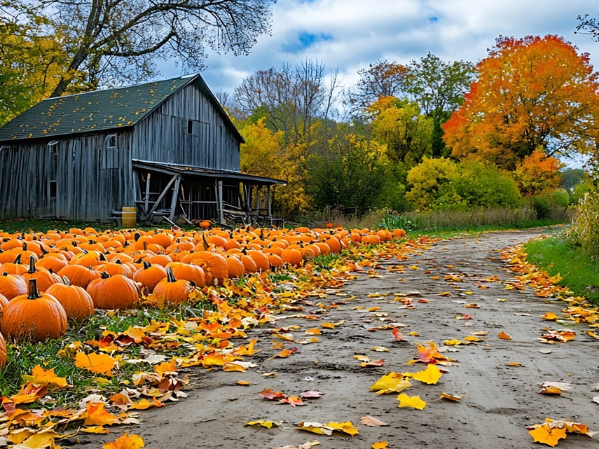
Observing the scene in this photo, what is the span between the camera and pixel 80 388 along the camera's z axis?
309 cm

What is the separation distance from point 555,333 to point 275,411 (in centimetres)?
278

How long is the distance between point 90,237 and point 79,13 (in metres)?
23.5

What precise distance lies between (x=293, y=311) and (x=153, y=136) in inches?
731

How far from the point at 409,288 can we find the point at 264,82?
3199 centimetres

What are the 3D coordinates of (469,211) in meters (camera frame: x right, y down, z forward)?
(7.23, -0.58, 23.34)

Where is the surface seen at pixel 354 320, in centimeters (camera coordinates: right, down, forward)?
(50, 88, 509)

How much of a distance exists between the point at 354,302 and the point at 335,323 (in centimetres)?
116

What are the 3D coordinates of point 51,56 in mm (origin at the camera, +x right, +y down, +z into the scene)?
(-11008, -7477, 24408)

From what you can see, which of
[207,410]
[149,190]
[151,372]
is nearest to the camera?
[207,410]

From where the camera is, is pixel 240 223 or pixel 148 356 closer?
pixel 148 356

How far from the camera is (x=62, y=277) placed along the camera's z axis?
15.9ft

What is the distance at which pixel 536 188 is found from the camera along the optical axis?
27.9 meters

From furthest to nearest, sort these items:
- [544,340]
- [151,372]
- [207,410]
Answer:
[544,340] → [151,372] → [207,410]

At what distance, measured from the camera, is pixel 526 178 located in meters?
27.4

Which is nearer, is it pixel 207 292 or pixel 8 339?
pixel 8 339

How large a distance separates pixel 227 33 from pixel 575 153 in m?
19.2

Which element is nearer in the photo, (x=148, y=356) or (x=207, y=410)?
(x=207, y=410)

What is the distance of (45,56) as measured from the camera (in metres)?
24.1

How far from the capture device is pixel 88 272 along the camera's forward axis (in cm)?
548

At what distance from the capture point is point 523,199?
27102mm

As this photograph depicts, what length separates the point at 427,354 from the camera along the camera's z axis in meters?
3.73

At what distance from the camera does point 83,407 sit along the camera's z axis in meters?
2.82
